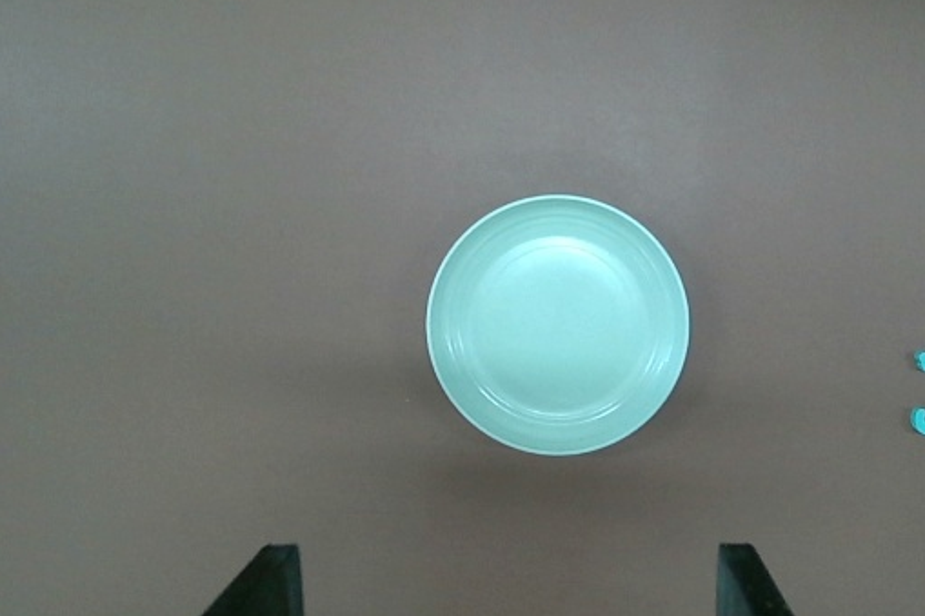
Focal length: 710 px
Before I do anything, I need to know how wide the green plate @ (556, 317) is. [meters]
0.197
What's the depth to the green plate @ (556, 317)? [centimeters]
54.9
